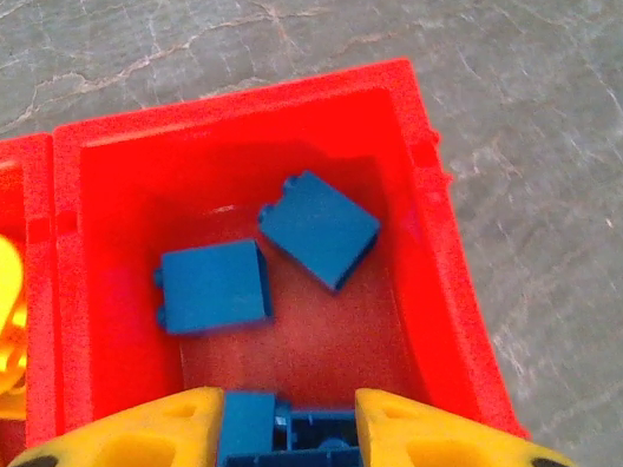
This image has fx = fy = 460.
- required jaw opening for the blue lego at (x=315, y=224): 40 mm
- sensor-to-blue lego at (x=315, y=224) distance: 181 mm
